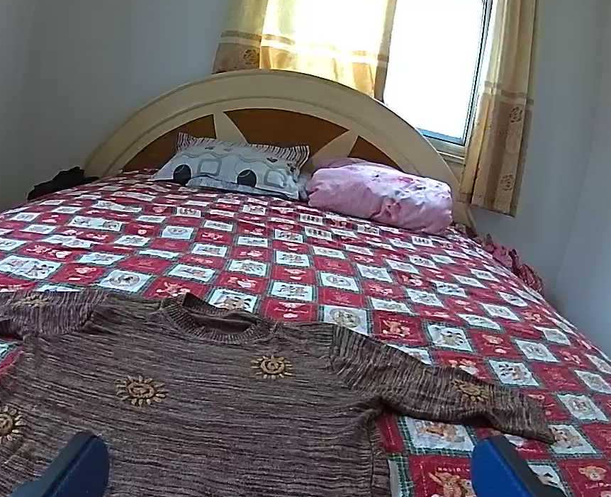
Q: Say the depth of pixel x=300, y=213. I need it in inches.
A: About 58.9 inches from the camera.
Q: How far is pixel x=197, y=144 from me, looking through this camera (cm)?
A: That's 184.9 centimeters.
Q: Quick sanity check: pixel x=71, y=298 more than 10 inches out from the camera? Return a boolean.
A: true
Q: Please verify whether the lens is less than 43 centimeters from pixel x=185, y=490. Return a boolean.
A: true
